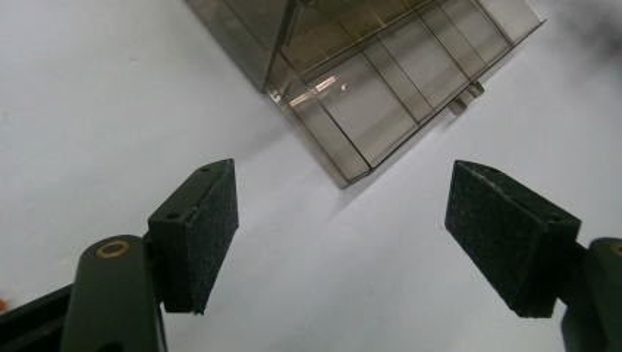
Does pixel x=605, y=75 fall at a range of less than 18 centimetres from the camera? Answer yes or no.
No.

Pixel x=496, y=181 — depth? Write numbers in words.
Nine centimetres.

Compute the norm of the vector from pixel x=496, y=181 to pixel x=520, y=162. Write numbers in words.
Nineteen centimetres.

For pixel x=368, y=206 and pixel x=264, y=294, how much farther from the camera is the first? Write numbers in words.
Three centimetres.

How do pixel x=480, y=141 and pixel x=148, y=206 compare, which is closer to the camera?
Pixel x=148, y=206.

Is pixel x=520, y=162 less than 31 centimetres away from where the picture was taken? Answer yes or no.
Yes.

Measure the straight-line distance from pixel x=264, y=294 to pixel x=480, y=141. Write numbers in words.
Nineteen centimetres.

